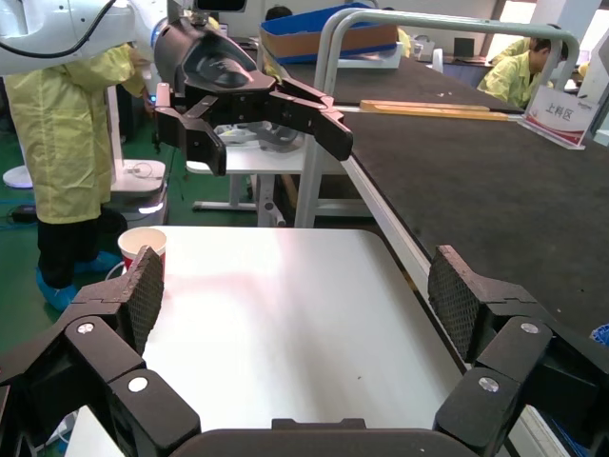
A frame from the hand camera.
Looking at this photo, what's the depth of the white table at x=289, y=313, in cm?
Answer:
73.4 cm
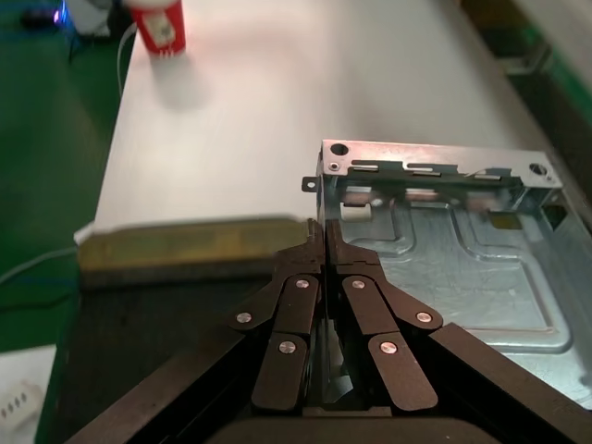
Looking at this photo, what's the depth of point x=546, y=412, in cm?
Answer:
7.0 cm
